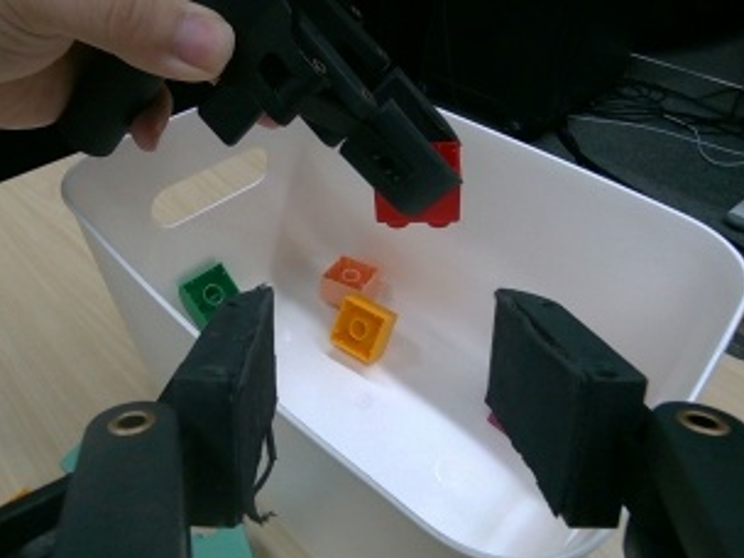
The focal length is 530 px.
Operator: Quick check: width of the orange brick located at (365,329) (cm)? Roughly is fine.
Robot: 4 cm
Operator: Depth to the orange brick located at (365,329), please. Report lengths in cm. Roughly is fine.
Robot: 33 cm
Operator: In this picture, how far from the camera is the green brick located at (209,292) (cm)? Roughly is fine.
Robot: 34 cm
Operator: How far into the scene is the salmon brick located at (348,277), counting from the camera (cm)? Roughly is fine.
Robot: 37 cm
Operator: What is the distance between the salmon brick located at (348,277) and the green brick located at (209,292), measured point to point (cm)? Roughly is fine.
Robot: 9 cm
